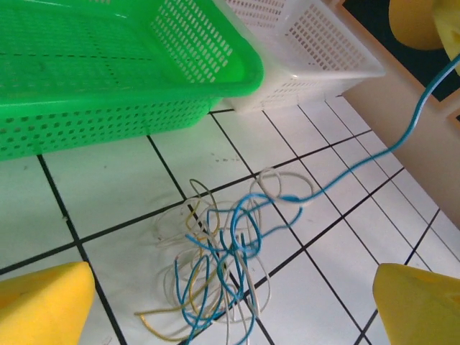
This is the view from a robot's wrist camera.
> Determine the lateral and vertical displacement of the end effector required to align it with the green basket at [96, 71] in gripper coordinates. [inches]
You'd move 5.7 inches to the left and 1.4 inches up.
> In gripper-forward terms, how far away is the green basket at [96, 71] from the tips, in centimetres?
About 25.1 centimetres along the axis.
